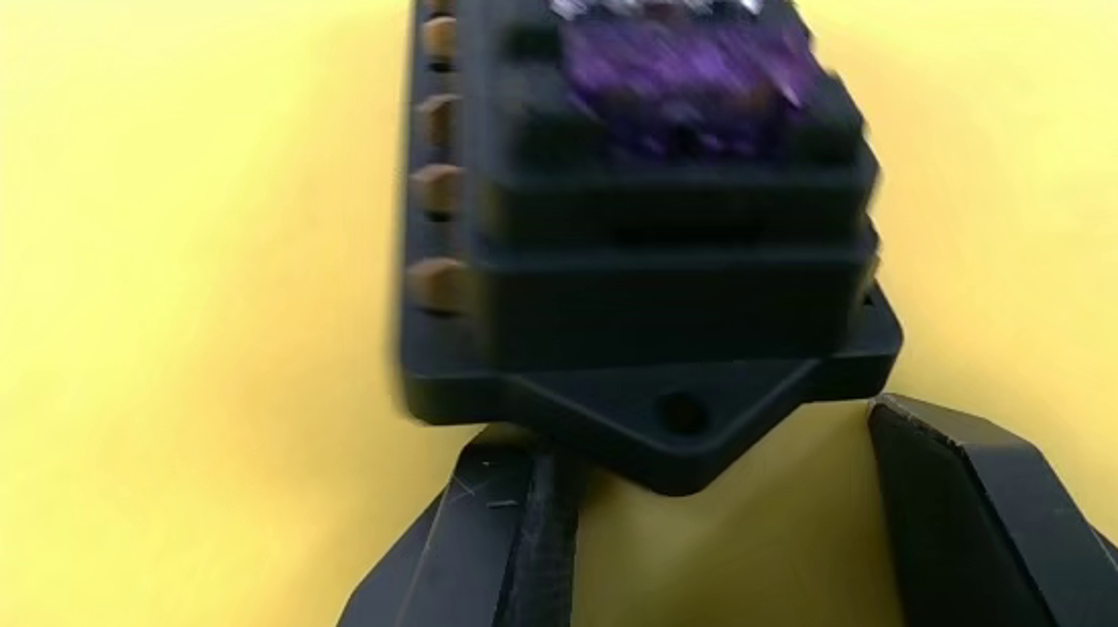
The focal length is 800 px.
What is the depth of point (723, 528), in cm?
9.4
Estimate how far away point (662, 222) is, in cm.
7.3
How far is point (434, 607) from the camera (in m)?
0.062
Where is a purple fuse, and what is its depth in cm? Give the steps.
Pixel: (677, 88)
Endpoints: (573, 89), (807, 89)
Apparent size = 807 - 573 = 234 px
Physical size: about 2.2 cm
Depth = focal length * physical size / apparent size = 800 * 2.2 / 234 = 7.5 cm
